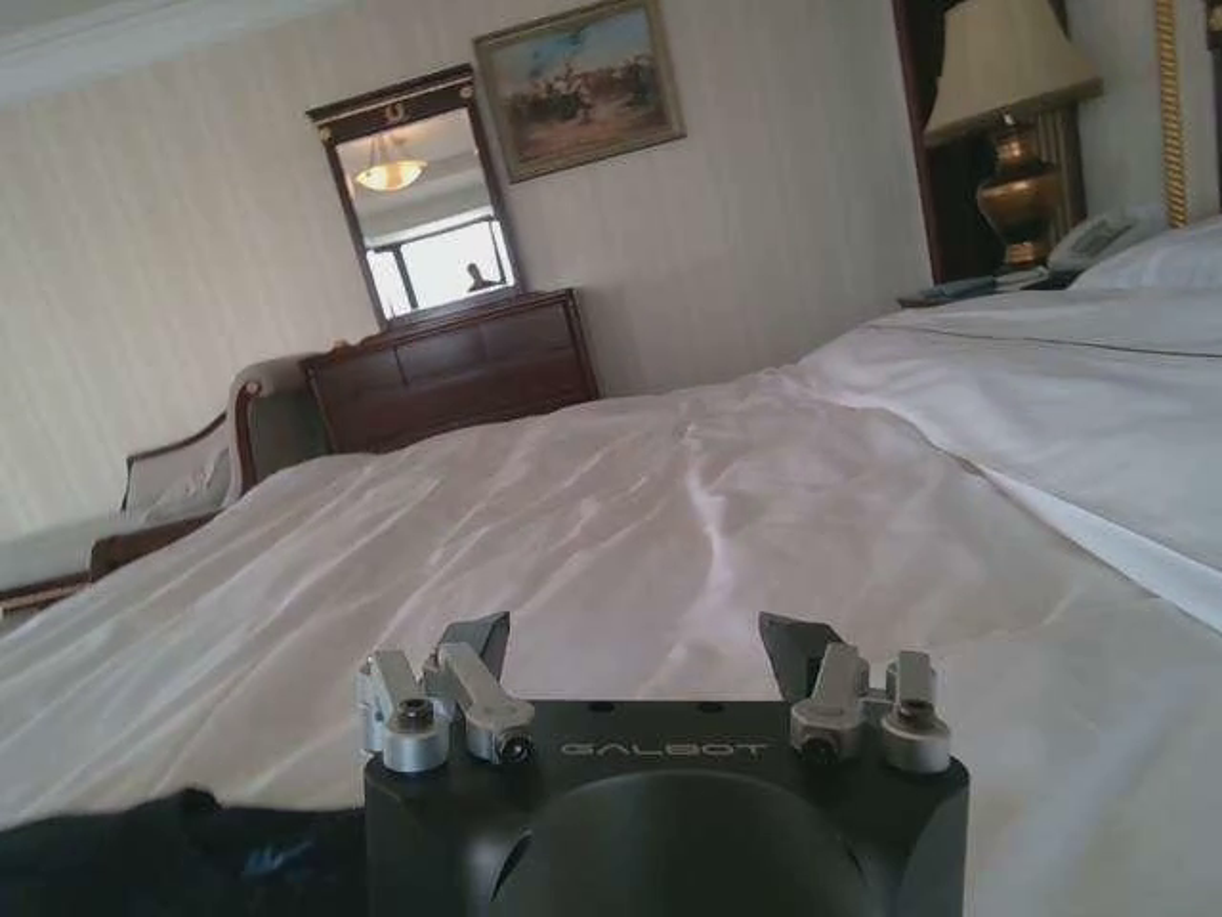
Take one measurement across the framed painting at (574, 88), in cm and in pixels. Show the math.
Actual span ≈ 77.4 cm
Opposite edges: (491, 111), (668, 63)
Apparent span = √((668 - 491)² + (111 - 63)²) = 183 px
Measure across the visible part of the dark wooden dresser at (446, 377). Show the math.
Actual span ≈ 110.8 cm
Opposite edges: (322, 412), (583, 339)
Apparent span = √((583 - 322)² + (412 - 339)²) = 271 px
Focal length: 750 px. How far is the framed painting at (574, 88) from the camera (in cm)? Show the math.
Distance from the camera = focal length · actual span / apparent span = 750 · 77.4 / 183 = 317.2 cm
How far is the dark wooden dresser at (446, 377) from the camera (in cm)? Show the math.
Distance from the camera = focal length · actual span / apparent span = 750 · 110.8 / 271 = 306.6 cm
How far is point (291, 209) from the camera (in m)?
3.305
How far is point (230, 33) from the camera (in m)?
3.146
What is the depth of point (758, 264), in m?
3.307
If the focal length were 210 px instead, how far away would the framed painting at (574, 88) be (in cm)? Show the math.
Distance from the camera = focal length · actual span / apparent span = 210 · 77.4 / 183 = 88.8 cm
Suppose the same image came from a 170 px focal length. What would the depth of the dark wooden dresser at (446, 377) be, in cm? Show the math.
Distance from the camera = focal length · actual span / apparent span = 170 · 110.8 / 271 = 69.5 cm
